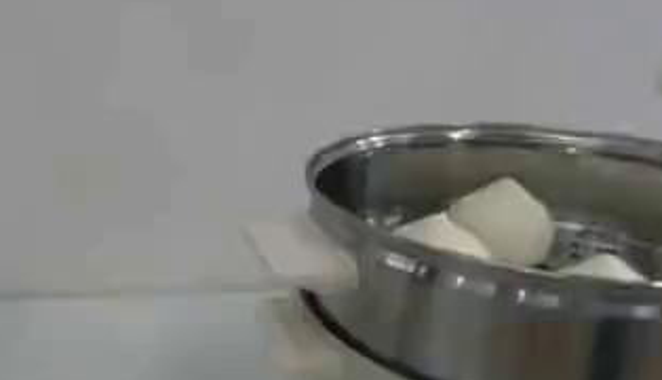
**For this photo, is point (536, 191) or point (357, 11) closer to the camera?**
point (536, 191)

**From where the camera stands, is point (384, 328) or point (393, 36) closer?**
point (384, 328)

**So how far away from us is point (572, 142) in this picture? Use cm.**
54.8 cm

**What is the Euclidean distance between point (13, 68) and point (572, 142)? Use cm.**
48.9 cm

**From the viewpoint of this shot, is point (70, 362) under 40 cm away? Yes or no?**
no

**How far does point (13, 68) lie from the point of view of this shot? Use cm.**
63.2 cm

